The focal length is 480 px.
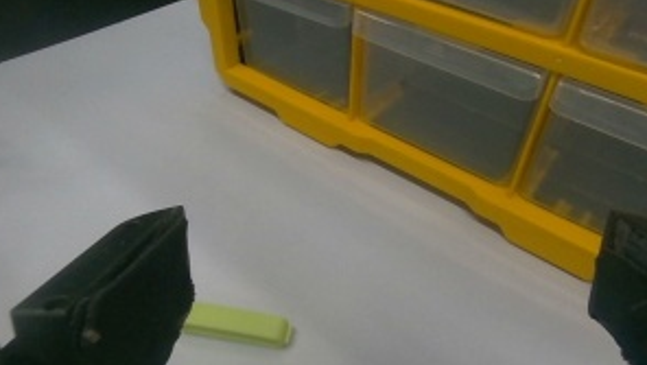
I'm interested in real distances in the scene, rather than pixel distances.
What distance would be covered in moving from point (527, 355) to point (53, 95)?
40.6 cm

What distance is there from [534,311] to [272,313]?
141mm

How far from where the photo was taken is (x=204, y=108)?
395mm

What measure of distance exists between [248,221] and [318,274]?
61mm

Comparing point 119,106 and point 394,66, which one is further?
point 119,106

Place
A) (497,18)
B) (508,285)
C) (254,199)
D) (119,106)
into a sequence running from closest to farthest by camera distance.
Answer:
(497,18), (508,285), (254,199), (119,106)

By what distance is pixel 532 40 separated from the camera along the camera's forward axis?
22.5 centimetres

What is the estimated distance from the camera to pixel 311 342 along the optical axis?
235mm

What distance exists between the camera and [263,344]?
0.234m

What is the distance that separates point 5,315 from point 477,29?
28.3 centimetres

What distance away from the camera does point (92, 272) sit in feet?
0.226

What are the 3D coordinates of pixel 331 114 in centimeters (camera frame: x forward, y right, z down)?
(34.5, 0.6, -4.8)

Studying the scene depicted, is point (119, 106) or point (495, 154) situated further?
point (119, 106)

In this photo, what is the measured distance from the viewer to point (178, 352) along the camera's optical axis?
231mm

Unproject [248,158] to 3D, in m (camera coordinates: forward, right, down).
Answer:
(0.347, -0.054, -0.017)

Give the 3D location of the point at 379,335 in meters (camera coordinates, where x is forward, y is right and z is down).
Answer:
(0.238, 0.029, 0.078)

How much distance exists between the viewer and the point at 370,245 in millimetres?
283

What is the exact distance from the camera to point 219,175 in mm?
331

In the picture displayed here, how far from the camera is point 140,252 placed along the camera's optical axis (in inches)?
3.01

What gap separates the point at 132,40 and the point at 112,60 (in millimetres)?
42

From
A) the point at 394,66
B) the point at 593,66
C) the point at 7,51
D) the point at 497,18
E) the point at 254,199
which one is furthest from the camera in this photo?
the point at 7,51

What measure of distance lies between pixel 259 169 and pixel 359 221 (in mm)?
85

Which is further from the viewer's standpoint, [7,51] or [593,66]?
[7,51]
